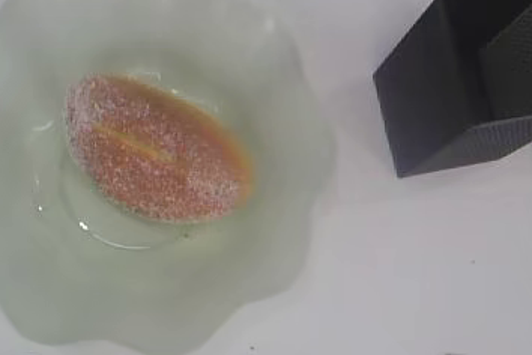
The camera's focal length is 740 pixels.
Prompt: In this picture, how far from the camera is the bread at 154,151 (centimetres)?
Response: About 39 centimeters.

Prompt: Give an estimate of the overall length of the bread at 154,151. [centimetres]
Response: About 11 centimeters, I think.

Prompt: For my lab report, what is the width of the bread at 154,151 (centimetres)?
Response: About 7 centimeters.

